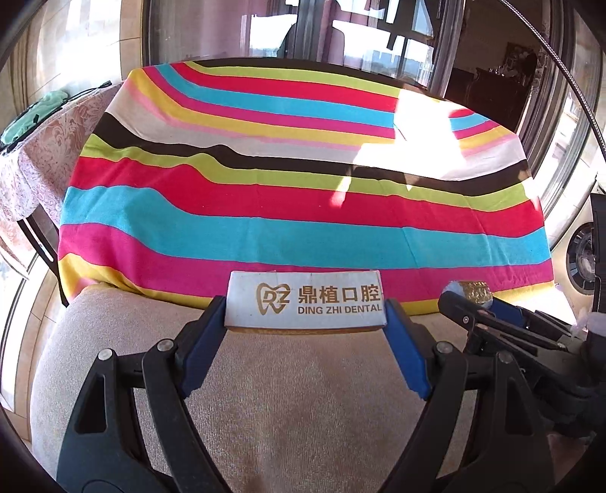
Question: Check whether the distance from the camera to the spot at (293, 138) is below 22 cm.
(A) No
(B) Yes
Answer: A

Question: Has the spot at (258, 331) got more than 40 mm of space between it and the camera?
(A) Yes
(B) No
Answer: A

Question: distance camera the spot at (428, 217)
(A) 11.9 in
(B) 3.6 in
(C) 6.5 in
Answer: A

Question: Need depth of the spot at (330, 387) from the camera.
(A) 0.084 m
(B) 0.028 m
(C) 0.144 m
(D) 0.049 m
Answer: C

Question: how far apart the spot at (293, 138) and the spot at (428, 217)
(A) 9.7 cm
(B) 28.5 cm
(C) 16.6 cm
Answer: B

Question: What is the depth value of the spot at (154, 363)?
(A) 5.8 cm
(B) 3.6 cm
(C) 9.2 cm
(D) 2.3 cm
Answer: A

